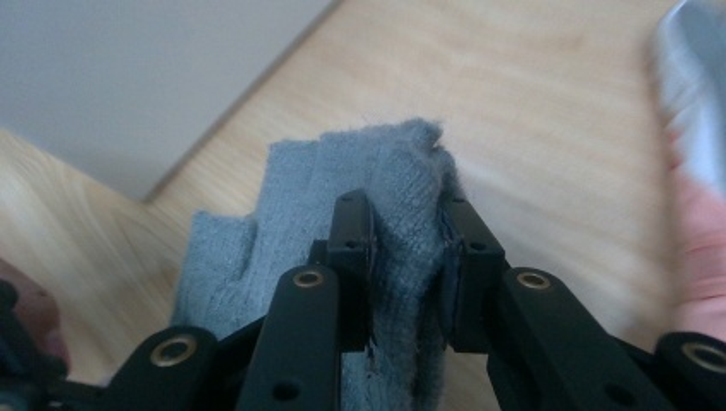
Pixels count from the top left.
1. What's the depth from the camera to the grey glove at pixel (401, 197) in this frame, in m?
0.088 m.
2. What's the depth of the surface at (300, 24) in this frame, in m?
0.237 m.
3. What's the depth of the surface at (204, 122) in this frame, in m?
0.219 m.
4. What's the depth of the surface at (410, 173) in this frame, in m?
0.090 m.
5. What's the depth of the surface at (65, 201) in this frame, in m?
0.230 m.
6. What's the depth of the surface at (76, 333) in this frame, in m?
0.189 m.
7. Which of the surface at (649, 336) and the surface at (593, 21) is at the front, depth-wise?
The surface at (649, 336).
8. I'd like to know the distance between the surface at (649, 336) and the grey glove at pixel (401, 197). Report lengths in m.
0.117 m.
